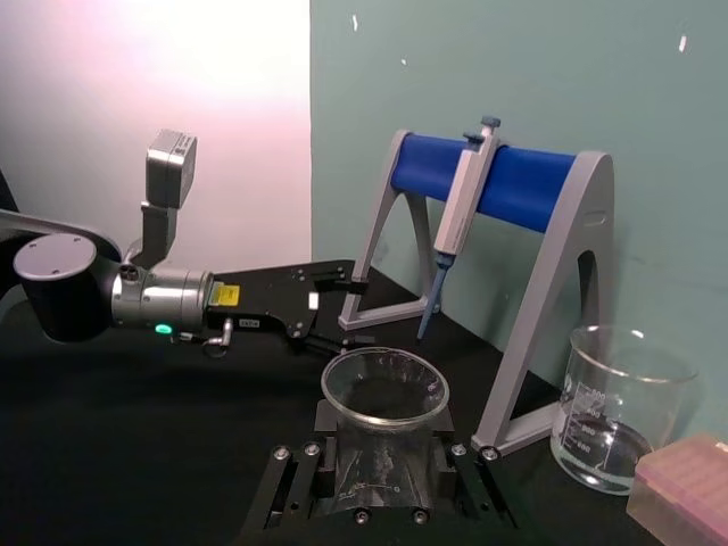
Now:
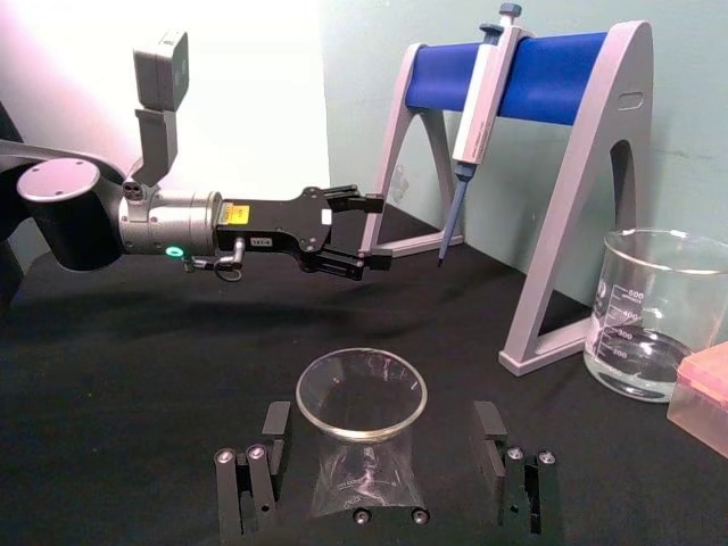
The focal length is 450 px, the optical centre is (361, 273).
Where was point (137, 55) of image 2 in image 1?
[150, 161]
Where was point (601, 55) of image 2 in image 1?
[569, 177]
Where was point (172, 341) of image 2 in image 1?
[151, 411]
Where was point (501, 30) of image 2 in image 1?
[482, 139]
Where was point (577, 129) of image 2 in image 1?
[548, 237]
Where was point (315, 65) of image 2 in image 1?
[304, 125]
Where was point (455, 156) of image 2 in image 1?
[437, 245]
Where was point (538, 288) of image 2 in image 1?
[511, 375]
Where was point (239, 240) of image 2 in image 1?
[228, 321]
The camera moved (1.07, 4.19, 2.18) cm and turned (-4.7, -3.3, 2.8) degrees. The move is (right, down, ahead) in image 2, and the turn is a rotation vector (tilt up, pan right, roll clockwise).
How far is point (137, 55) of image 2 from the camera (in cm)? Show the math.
In image 1: (150, 161)
Lens distortion: small
With the camera's turn undone = (150, 161) rotated by (4.7, 3.3, -2.8) degrees = (170, 134)
Parallax in y = 134 - 55 = 79 px
Pixels from centre = 134 - 273 = -139 px
Depth = (focal length * move down - pixels from centre * move ahead) / parallax = (450 * 4.19 - (-139) * 2.18) / 79 = (1885.5 - (-303.02)) / 79 = 2188.52 / 79 = 27.7 cm
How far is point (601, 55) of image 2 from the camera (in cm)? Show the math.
In image 1: (569, 177)
Lens distortion: small
With the camera's turn undone = (569, 177) rotated by (4.7, 3.3, -2.8) degrees = (600, 123)
Parallax in y = 123 - 55 = 68 px
Pixels from centre = 123 - 273 = -150 px
Depth = (focal length * move down - pixels from centre * move ahead) / parallax = (450 * 4.19 - (-150) * 2.18) / 68 = (1885.5 - (-327)) / 68 = 2212.5 / 68 = 32.5 cm
